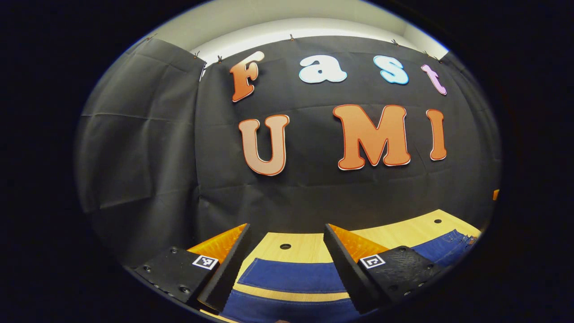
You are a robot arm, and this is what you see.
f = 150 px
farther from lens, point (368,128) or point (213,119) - point (213,119)
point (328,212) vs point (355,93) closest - point (355,93)
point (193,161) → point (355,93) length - 1005 mm
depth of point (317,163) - 617 mm
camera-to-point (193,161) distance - 780 mm
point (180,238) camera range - 580 mm
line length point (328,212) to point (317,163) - 303 mm
